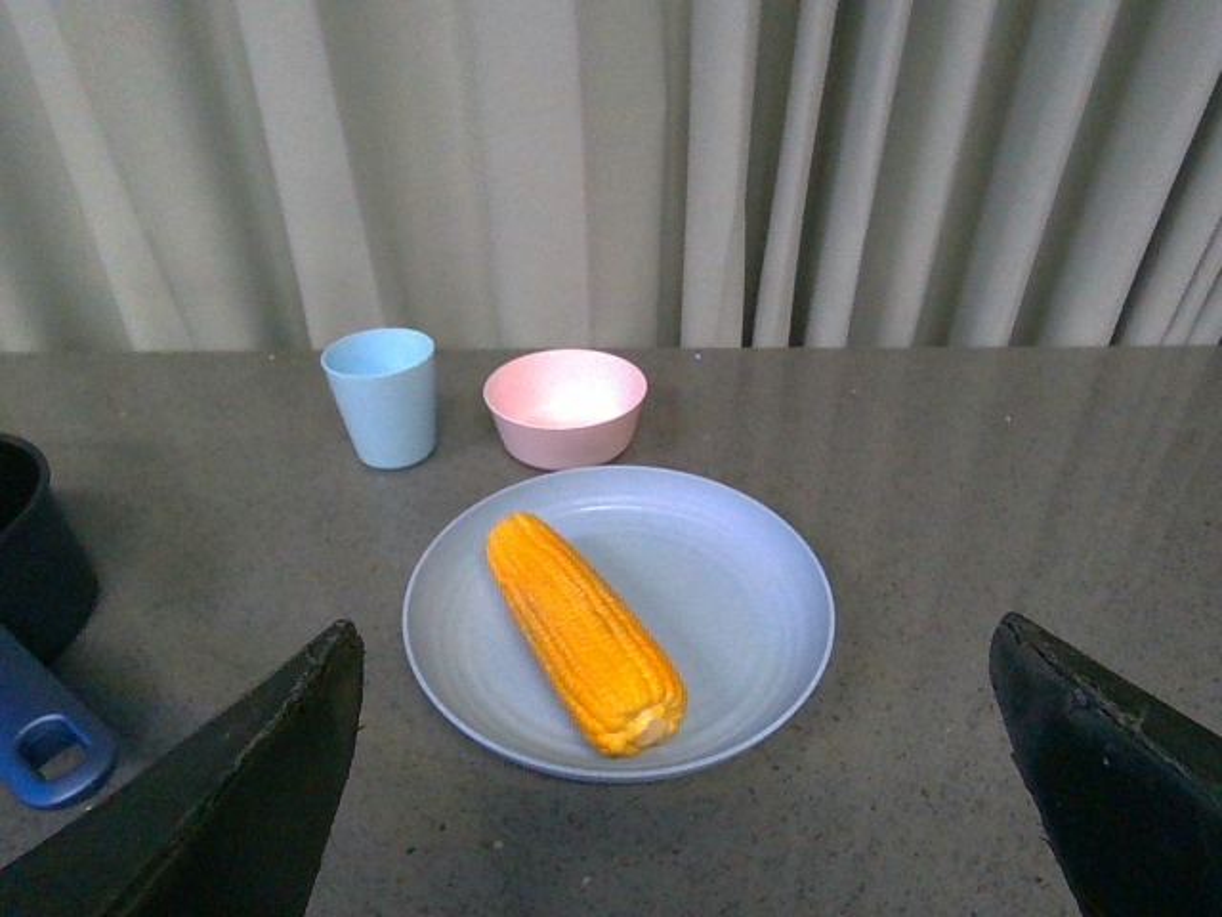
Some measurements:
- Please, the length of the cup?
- Roughly 10.5 centimetres.
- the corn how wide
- Roughly 4.8 centimetres.
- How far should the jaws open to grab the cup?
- Roughly 6.8 centimetres.
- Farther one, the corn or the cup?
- The cup.
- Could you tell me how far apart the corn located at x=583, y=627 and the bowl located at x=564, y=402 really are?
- Roughly 28.8 centimetres.
